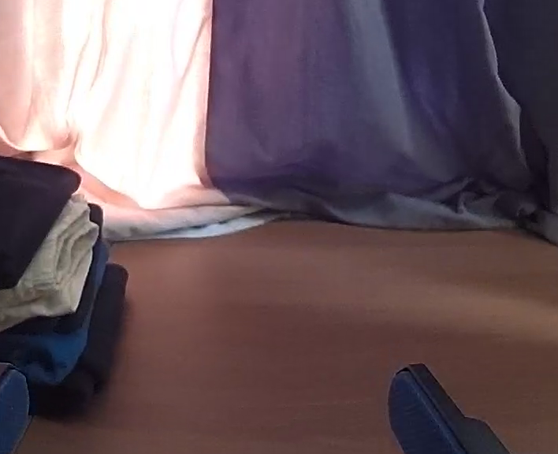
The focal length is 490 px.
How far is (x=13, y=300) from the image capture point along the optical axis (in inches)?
12.58

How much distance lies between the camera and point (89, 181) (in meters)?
0.631

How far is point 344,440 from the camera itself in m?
0.379

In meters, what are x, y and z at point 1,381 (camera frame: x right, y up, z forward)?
(-0.062, -0.036, 0.093)

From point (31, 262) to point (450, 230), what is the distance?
0.576 metres

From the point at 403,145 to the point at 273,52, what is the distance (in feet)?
0.700

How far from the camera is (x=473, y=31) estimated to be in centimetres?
53.4

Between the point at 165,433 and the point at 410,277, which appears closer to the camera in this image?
the point at 165,433

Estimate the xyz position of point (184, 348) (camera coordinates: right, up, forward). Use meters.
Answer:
(-0.092, -0.121, 0.462)

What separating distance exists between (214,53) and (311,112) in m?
0.149

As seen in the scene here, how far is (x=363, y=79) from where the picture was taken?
557 millimetres

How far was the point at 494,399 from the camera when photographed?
0.419 m

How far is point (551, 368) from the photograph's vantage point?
452 mm

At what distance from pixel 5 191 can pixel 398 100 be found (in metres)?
0.473

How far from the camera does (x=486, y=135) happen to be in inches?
25.44

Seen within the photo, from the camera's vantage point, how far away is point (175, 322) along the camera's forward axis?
0.494 m

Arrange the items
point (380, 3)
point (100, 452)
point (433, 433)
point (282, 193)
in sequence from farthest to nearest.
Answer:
point (282, 193)
point (380, 3)
point (100, 452)
point (433, 433)

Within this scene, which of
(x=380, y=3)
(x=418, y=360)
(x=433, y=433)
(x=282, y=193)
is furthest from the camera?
(x=282, y=193)

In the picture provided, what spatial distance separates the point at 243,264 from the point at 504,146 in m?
0.406

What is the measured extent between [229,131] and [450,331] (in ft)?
1.217

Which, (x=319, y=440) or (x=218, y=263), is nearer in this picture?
(x=319, y=440)

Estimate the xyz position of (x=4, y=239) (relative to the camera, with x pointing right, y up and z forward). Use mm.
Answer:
(-204, -10, 320)

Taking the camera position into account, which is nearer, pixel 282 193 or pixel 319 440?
pixel 319 440
